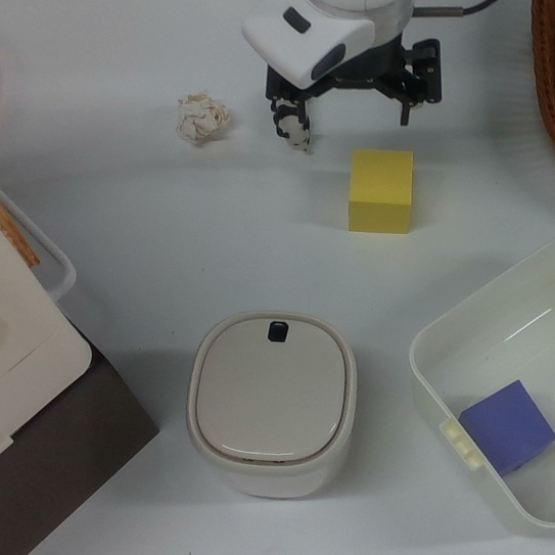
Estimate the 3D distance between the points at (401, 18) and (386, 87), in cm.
11.3
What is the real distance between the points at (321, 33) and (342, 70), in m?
0.076
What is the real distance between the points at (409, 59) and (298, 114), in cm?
12.4
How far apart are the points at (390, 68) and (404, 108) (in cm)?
6.5
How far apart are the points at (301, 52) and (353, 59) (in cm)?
7.1
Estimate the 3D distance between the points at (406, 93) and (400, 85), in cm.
1.0
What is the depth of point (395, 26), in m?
0.656
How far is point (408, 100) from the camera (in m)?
0.790
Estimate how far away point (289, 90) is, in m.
0.786
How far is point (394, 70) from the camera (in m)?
0.748
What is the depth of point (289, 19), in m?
0.634
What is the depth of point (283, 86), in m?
0.785
